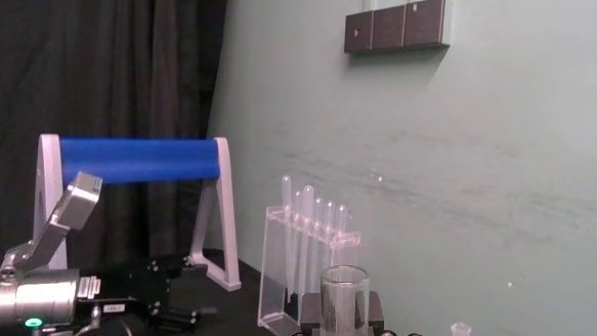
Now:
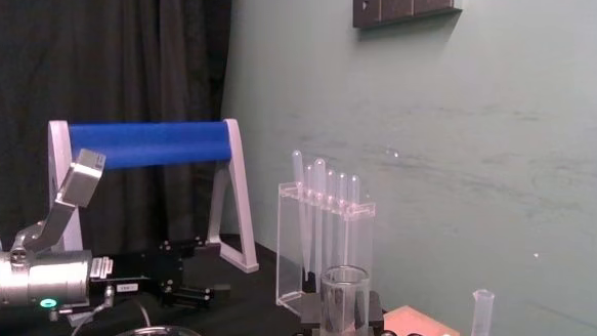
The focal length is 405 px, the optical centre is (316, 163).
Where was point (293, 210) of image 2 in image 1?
[279, 233]
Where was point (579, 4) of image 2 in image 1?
[557, 50]
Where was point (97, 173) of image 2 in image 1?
[95, 197]
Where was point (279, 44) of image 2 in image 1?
[269, 62]
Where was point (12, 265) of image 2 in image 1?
[0, 284]
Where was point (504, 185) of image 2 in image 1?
[482, 216]
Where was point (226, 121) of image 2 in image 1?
[217, 140]
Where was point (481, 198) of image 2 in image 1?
[460, 226]
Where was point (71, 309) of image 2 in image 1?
[54, 328]
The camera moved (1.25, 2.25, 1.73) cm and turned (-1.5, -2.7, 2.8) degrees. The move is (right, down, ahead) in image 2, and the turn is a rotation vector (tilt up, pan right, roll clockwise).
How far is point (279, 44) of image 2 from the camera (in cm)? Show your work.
In image 1: (269, 62)
Lens distortion: small
Corrected for the turn = (269, 62) rotated by (1.5, 2.7, -2.8) degrees = (283, 53)
Parallax in y = 53 - 44 = 9 px, too small to triangulate
Estimated depth ≈ 123.4 cm
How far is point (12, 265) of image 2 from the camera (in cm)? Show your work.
In image 1: (0, 284)
Lens distortion: small
Corrected for the turn = (0, 284) rotated by (1.5, 2.7, -2.8) degrees = (38, 283)
Parallax in x = 38 - 12 = 26 px
Pixels from centre = 38 - 316 = -278 px
Depth = (focal length × move right - pixels from centre × move ahead) / parallax = (405 × 1.25 - (-278) × 1.73) / 26 = (506.25 - (-480.94)) / 26 = 987.19 / 26 = 38.0 cm
